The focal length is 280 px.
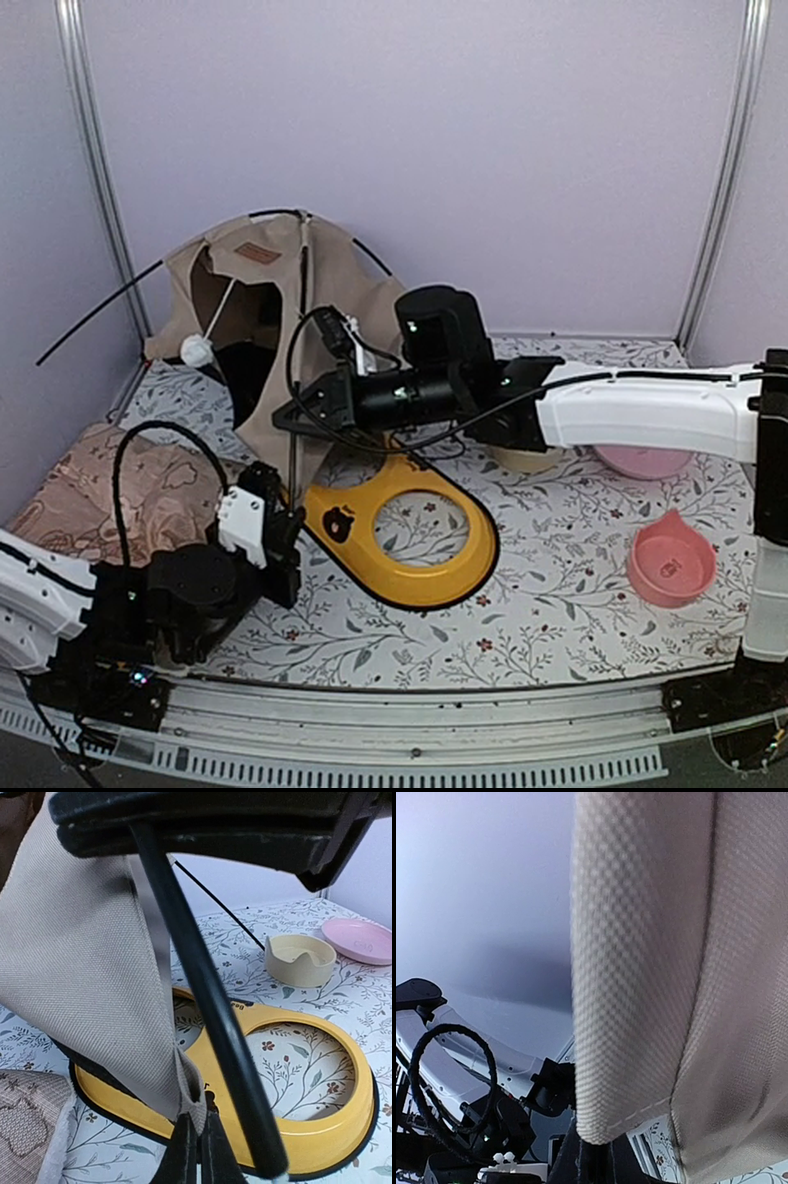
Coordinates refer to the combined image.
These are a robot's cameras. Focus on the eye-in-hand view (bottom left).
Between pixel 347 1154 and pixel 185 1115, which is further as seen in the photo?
pixel 347 1154

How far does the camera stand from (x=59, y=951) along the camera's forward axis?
9.9 centimetres

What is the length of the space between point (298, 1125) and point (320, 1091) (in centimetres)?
8.6

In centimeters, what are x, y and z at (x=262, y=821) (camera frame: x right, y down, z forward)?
(1.7, -4.4, 6.3)

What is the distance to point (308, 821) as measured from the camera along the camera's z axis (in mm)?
62

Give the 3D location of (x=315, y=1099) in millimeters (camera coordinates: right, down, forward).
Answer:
(127, 119, 262)

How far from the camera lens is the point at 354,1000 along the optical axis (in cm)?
39.2

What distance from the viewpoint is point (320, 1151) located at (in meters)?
0.195

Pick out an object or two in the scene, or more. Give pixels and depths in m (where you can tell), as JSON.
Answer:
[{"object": "black pole", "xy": [209, 1020]}, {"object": "beige bowl", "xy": [299, 959], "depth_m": 0.403}]

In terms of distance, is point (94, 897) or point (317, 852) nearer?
point (317, 852)

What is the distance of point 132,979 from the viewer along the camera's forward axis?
0.336ft

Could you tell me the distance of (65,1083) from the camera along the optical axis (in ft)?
0.773

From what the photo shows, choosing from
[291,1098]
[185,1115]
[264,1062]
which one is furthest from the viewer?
[264,1062]

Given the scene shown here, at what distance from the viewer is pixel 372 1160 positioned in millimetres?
194

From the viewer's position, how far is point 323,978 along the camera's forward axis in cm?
42.0

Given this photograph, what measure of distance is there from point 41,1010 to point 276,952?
45.5 centimetres

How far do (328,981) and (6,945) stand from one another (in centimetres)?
45.6

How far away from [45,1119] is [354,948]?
1.966 ft
